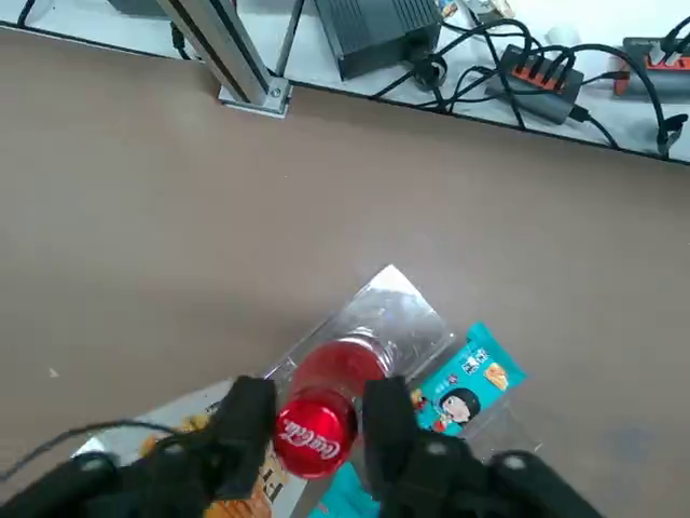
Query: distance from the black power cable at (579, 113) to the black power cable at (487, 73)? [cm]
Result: 11 centimetres.
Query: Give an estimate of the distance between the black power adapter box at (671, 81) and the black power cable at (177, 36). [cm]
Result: 58 centimetres.
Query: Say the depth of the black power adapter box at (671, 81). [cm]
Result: 45 centimetres.
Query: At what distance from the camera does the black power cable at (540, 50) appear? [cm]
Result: 45 centimetres.
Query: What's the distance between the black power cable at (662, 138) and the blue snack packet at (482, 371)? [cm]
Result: 34 centimetres.
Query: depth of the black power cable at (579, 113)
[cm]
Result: 46 centimetres.
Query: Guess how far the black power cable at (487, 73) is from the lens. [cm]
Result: 48 centimetres.
